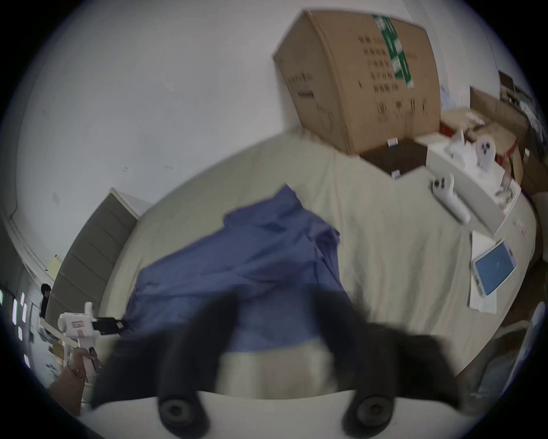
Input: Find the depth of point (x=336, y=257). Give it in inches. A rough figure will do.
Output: 10 inches.
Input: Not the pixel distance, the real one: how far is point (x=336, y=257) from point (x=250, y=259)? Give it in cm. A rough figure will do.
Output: 15 centimetres.
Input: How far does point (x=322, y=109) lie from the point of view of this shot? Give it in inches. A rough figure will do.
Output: 19 inches.
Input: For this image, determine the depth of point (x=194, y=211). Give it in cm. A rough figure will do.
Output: 61 centimetres.
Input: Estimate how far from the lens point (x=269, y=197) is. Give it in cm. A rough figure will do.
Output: 47 centimetres.
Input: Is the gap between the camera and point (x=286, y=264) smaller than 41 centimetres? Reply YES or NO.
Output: YES.
